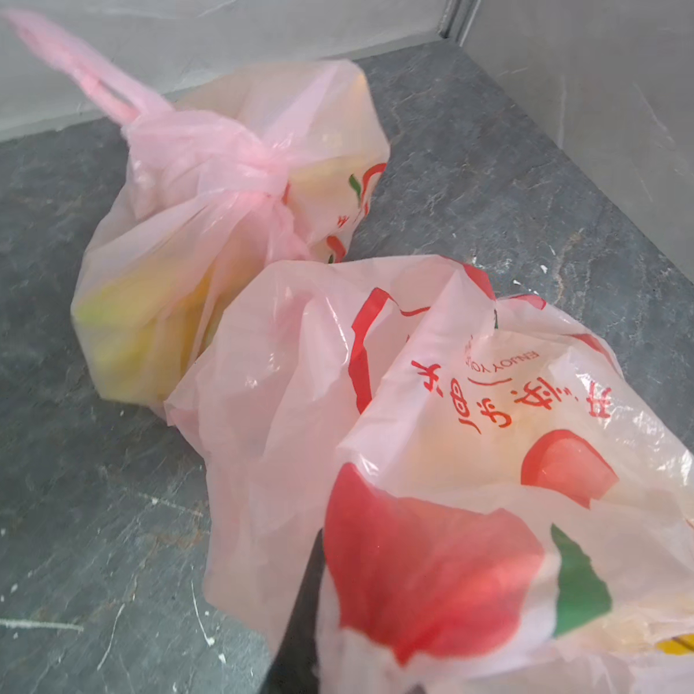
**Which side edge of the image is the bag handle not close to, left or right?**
Right.

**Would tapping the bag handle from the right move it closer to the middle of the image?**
No.

